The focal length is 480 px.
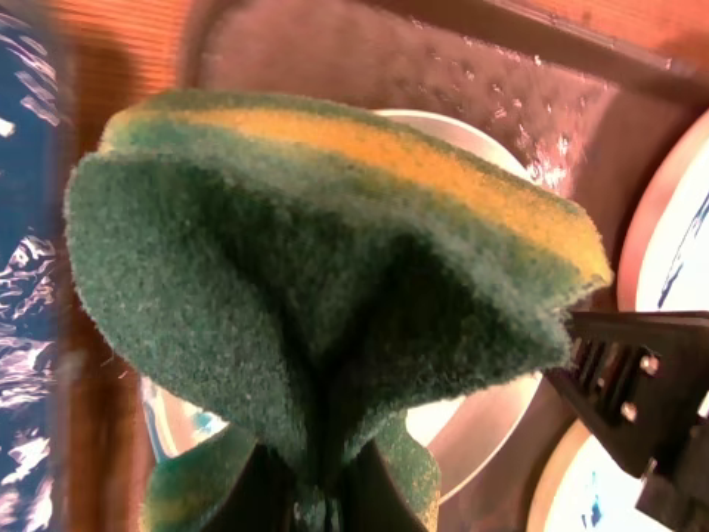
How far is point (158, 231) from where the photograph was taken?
0.206 ft

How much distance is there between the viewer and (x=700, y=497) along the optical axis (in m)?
0.167

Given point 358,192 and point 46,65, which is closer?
point 358,192

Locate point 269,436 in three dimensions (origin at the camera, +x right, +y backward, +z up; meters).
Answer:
(-0.013, -0.072, -0.026)

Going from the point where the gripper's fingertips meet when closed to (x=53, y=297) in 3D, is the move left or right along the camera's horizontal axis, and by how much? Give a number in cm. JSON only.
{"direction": "left", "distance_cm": 9.8}

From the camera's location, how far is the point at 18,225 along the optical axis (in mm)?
150

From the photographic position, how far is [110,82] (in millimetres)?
150

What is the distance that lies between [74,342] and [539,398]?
0.246 m

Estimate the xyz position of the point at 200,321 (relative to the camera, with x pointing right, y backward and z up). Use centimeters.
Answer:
(-2.2, -6.8, -0.8)

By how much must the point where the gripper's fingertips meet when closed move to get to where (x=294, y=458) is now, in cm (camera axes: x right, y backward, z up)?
(-0.1, 2.4, 0.5)

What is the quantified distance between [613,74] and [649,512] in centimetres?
19.0

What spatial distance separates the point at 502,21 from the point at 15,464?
26.3 cm

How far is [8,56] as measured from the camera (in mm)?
137

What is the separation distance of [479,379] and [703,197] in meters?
0.278

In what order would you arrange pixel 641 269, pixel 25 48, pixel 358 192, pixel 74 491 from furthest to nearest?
pixel 641 269 > pixel 74 491 > pixel 25 48 > pixel 358 192

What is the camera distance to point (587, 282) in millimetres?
64

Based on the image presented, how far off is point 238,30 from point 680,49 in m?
0.226

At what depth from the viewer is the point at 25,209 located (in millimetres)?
149

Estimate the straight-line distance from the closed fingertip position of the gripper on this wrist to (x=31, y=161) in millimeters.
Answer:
128

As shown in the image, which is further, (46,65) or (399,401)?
(46,65)

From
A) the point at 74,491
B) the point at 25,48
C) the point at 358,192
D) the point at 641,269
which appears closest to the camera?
the point at 358,192

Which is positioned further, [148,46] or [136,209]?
[148,46]

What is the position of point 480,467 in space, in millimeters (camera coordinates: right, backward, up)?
(66, -257, -106)

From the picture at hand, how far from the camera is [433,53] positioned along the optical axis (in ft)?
0.641

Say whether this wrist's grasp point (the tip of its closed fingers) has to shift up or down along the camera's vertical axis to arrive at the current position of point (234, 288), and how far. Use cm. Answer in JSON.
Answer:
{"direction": "up", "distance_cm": 3.1}

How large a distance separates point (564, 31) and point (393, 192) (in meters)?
0.204

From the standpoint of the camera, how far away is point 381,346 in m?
0.066
